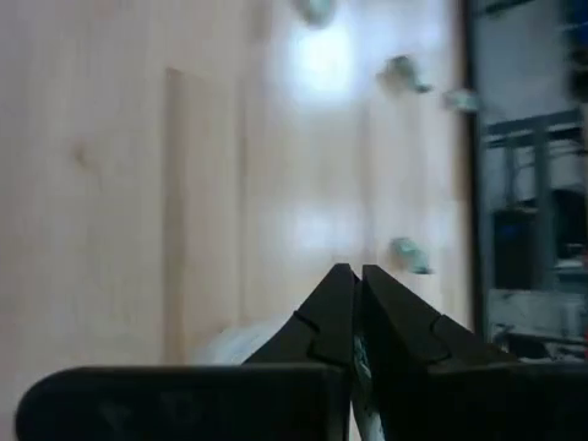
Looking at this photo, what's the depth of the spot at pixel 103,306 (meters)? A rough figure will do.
Roughly 0.17 m.
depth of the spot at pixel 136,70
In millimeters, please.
179 mm, roughly.
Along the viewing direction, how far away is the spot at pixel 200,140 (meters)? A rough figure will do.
Approximately 0.20 m.
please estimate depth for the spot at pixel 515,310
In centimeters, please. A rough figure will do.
I'd say 266 cm.
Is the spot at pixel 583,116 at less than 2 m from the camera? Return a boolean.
false
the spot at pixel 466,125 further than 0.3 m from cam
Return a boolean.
true
